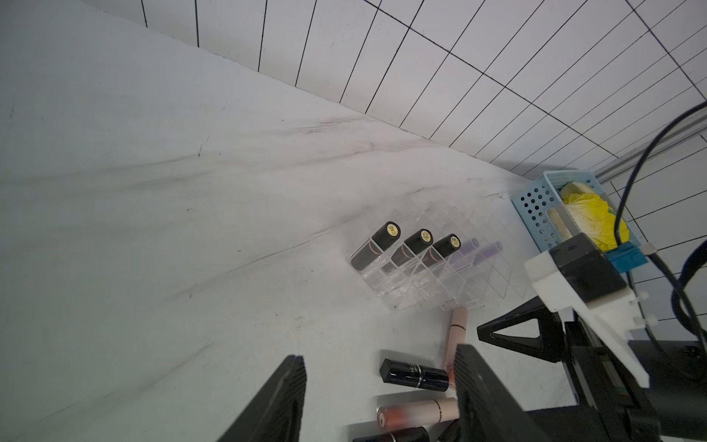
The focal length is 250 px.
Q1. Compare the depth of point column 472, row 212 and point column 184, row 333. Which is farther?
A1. point column 472, row 212

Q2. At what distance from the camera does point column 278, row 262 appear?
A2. ~10.1 in

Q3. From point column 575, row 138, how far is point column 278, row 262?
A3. ~26.6 in

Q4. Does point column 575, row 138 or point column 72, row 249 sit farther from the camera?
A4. point column 575, row 138

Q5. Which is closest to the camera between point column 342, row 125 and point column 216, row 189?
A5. point column 216, row 189

